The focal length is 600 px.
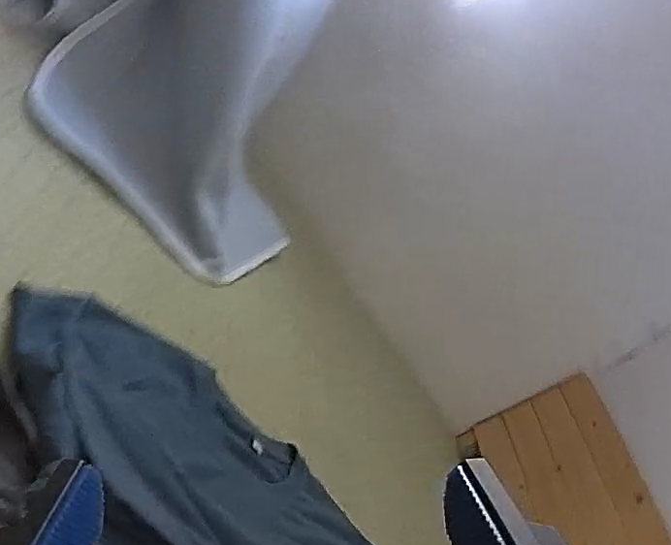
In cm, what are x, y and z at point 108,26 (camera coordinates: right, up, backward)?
(-28.8, 32.7, -70.1)

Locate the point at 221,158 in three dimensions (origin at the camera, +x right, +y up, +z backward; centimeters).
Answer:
(-14.5, 14.8, -76.0)

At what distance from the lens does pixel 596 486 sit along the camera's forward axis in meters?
1.41

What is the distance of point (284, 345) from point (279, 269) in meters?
0.19

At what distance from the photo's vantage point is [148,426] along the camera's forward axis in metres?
0.44

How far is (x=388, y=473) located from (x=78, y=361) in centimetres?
69.5

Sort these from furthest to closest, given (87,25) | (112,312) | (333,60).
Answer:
1. (333,60)
2. (87,25)
3. (112,312)

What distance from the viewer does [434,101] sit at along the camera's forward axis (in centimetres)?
125.8

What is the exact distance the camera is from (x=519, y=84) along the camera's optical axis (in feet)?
4.12

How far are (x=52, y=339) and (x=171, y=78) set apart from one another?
476 mm

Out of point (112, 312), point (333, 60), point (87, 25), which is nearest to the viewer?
point (112, 312)

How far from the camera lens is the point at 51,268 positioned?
0.46 meters

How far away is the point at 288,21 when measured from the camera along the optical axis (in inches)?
31.94

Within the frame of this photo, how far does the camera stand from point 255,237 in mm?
951

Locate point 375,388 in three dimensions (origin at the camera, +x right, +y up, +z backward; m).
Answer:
(0.081, -0.227, -1.169)

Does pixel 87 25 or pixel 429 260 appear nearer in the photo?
pixel 87 25

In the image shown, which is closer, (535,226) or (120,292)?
(120,292)

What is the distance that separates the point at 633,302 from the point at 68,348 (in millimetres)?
1578

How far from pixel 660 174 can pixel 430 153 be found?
2.092ft

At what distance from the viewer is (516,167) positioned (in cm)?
134.9

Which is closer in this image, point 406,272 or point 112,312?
point 112,312

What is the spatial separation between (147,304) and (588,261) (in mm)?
1254

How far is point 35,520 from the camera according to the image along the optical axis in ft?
0.27
